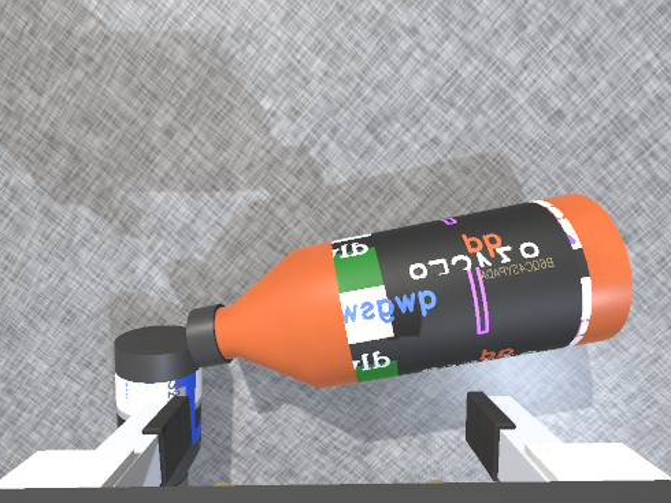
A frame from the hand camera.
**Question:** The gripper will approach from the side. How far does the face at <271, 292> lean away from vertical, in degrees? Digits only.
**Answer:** 36

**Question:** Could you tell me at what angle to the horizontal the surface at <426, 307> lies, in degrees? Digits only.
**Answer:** 9

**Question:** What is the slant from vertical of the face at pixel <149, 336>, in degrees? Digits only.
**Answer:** 0

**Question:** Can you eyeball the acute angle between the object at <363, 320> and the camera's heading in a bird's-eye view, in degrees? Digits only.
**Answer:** 76

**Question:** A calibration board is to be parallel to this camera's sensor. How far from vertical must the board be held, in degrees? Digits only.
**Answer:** 82

